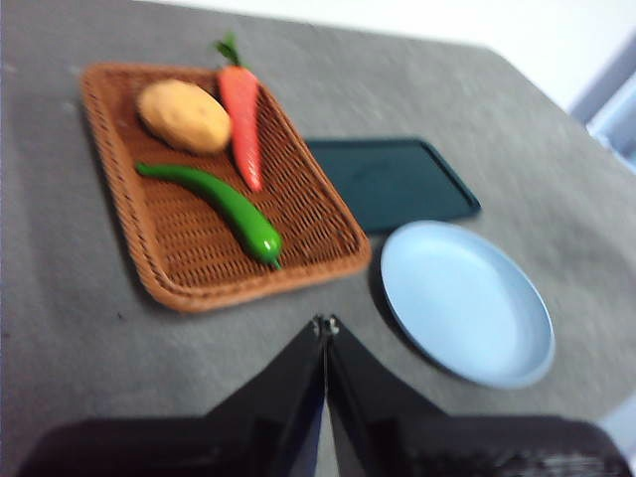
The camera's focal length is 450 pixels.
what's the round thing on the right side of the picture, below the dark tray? a light blue plate
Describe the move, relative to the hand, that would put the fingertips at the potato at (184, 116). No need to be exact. left 13 cm, then up 3 cm, then forward 33 cm
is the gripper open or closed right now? It looks closed, with the finger tips together.
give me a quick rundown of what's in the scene A brown woven basket on a dark grey surface holds a lumpy yellow-brown item, a long green chili pepper and a reddish tapered vegetable with a green top. To its right are a dark rectangular tray and a light blue round plate, both empty. Black gripper parts show at the bottom of the frame.
